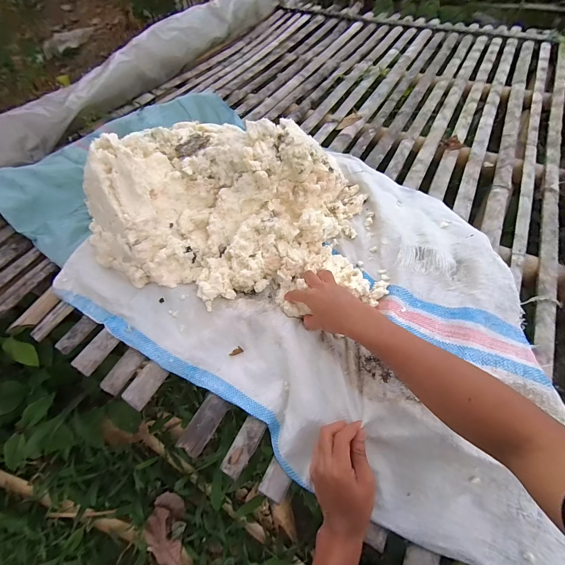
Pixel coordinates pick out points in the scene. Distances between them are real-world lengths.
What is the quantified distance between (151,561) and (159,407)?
486 millimetres

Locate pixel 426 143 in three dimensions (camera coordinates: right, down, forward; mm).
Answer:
(417, -402, 891)

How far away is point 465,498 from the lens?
1.367 ft

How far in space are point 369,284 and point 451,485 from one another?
332mm

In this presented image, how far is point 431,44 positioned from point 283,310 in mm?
1343

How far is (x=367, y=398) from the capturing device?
1.530 ft

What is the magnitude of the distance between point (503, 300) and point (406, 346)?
10.09 inches

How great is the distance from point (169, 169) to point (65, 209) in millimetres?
321

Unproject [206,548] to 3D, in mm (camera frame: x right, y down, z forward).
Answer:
(-258, 908, 1056)

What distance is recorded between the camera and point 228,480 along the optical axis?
113.4cm

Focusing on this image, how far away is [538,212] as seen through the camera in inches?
28.09

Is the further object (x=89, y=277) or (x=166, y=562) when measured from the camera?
(x=166, y=562)

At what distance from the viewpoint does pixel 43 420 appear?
3.651 feet

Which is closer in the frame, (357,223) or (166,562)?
(357,223)

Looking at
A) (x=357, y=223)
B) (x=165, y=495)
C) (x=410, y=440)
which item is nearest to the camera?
(x=410, y=440)

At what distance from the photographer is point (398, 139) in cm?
90.6

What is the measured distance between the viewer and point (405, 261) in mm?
620

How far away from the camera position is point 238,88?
1.149 m

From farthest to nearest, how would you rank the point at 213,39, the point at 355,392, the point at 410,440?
the point at 213,39 → the point at 355,392 → the point at 410,440

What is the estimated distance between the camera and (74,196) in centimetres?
78.5

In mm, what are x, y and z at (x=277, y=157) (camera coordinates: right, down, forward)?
(-10, -251, 622)

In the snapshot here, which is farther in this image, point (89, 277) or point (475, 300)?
point (89, 277)

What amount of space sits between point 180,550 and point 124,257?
1.058 metres
